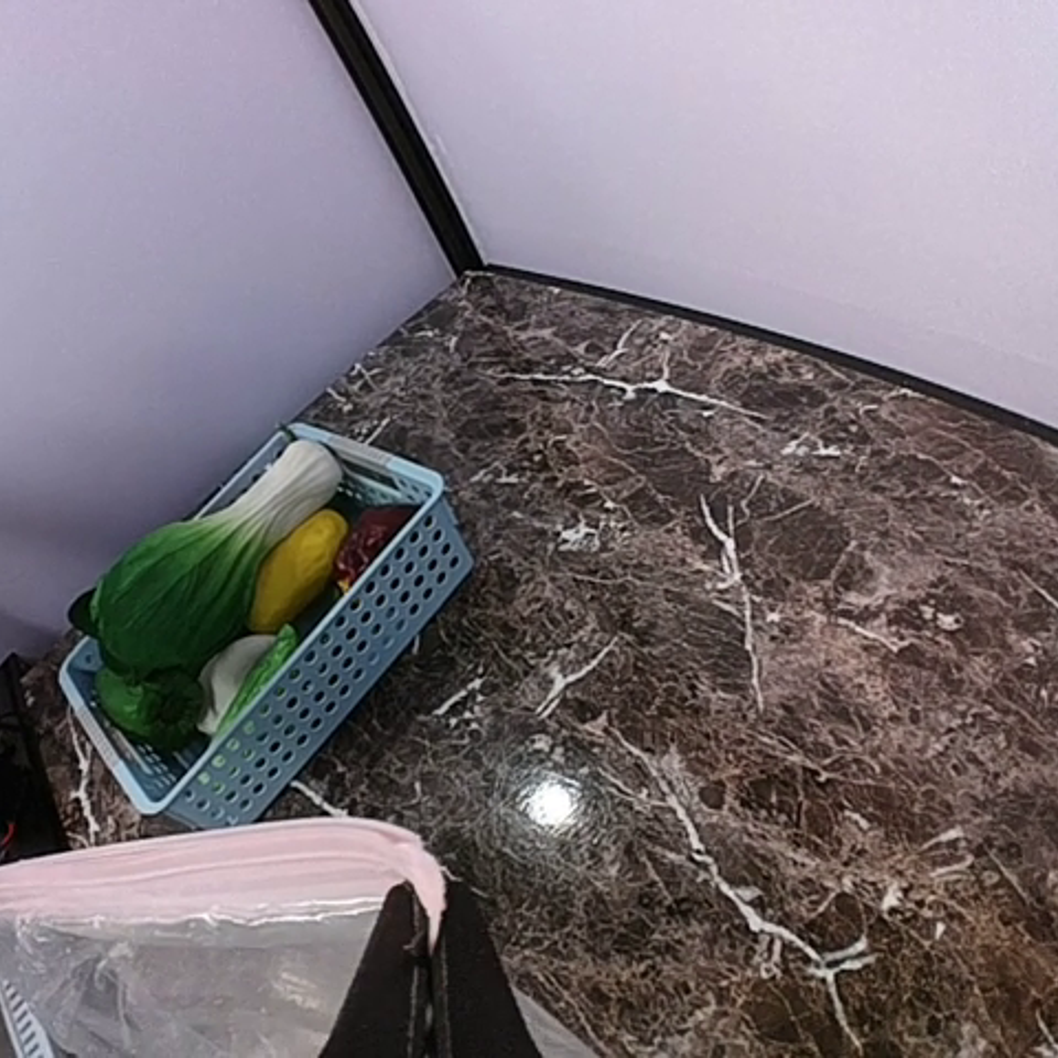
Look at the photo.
**Question:** Give me the depth of the bag.
**Answer:** Approx. 13.2 cm.

**Question:** Before I do anything, I need to know how wide the food at 296,571 is.
**Answer:** Approx. 4.5 cm.

**Question:** Could you tell me how long the food at 296,571 is in the real world?
**Answer:** Approx. 10.6 cm.

**Question:** between the food at 296,571 and the light blue basket which is further from camera
**Answer:** The food.

